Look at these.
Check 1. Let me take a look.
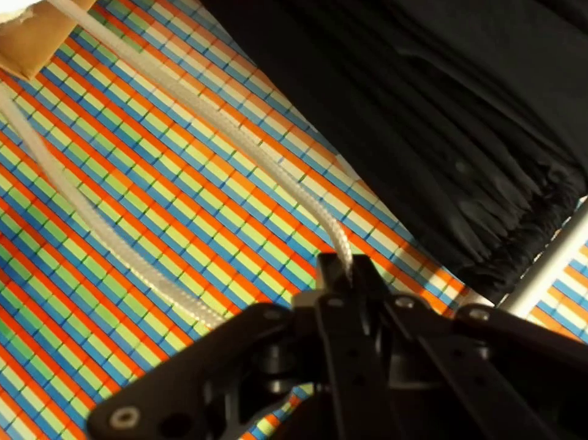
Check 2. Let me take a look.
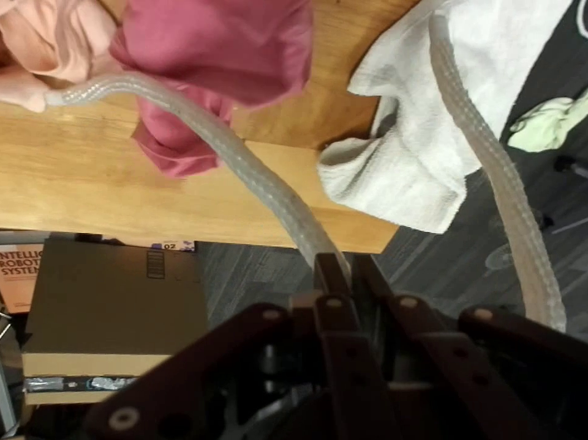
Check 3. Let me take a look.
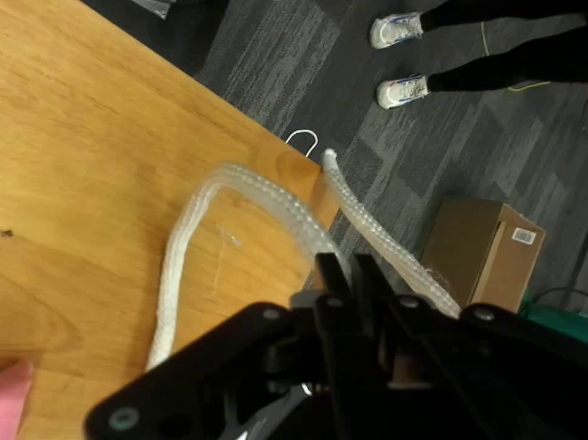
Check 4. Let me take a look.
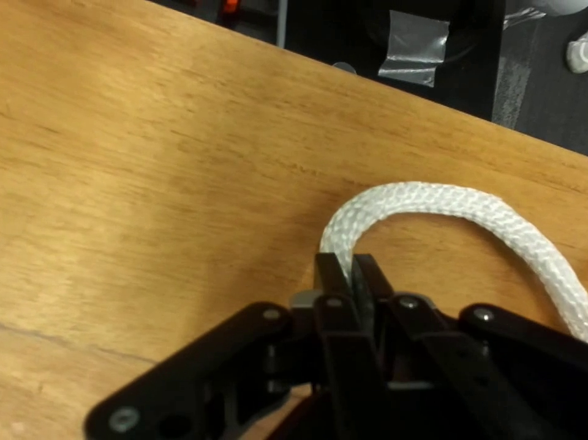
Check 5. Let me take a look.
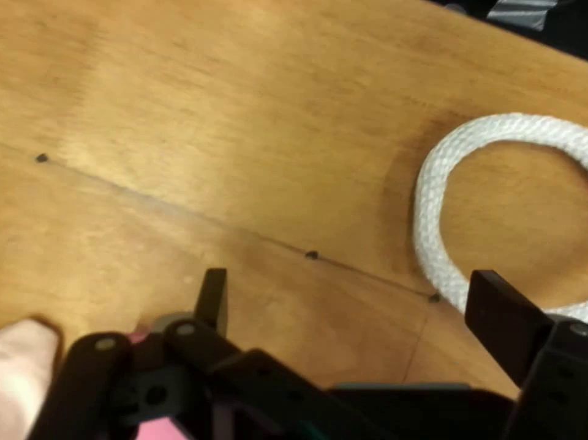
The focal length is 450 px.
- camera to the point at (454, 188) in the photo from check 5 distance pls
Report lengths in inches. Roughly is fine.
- 9 inches.
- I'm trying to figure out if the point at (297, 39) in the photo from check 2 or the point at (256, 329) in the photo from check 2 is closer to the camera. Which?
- The point at (256, 329) in the photo from check 2.
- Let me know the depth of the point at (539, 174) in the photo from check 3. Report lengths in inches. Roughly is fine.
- 89 inches.
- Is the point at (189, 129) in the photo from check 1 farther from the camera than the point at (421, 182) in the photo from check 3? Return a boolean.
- False
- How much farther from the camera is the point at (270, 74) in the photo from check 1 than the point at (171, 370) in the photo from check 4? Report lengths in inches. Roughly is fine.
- 23 inches.
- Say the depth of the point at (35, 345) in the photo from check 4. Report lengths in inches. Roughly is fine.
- 7 inches.
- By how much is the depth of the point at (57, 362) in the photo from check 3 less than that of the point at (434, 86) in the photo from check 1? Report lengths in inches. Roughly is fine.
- 13 inches.
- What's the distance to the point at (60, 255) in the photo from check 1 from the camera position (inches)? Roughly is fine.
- 27 inches.
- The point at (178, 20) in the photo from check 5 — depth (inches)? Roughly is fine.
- 9 inches.
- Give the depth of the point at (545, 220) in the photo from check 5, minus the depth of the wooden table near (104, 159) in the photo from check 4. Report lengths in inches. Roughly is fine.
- 3 inches.
